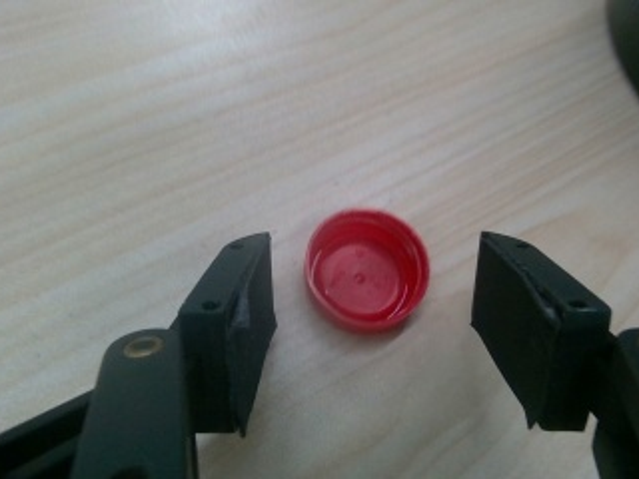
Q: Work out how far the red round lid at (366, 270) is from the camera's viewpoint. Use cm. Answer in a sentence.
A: Seen from the camera, the red round lid at (366, 270) lies at a depth of 12.3 cm.
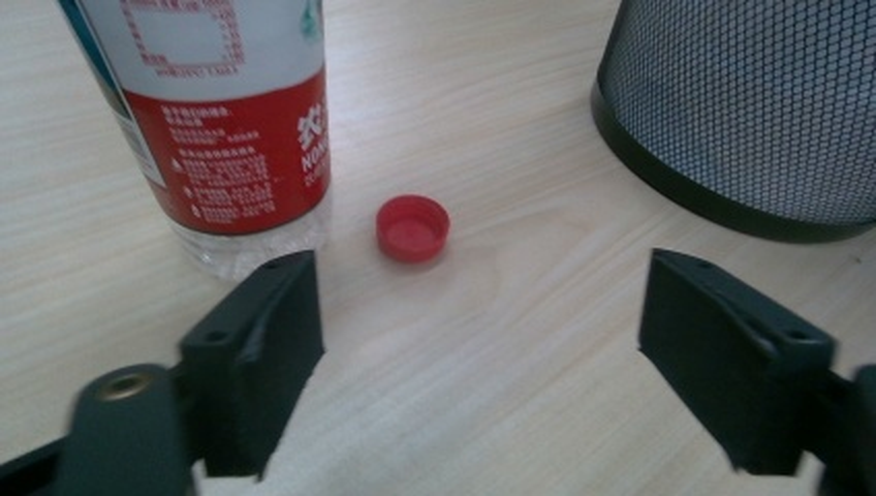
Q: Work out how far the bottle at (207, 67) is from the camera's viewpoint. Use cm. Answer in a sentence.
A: Seen from the camera, the bottle at (207, 67) lies at a depth of 10.7 cm.
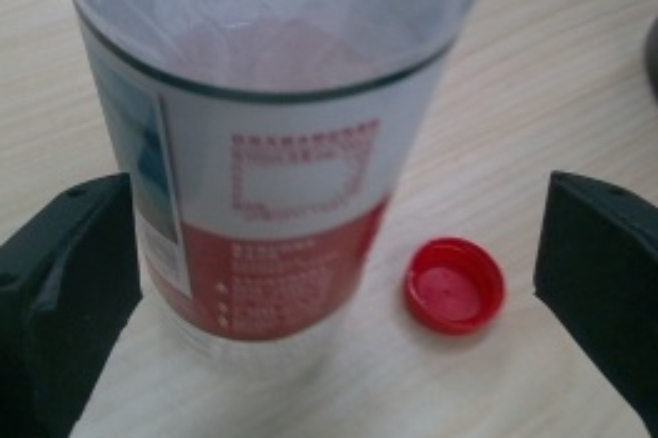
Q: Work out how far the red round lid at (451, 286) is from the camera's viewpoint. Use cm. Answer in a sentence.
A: Seen from the camera, the red round lid at (451, 286) lies at a depth of 19.0 cm.
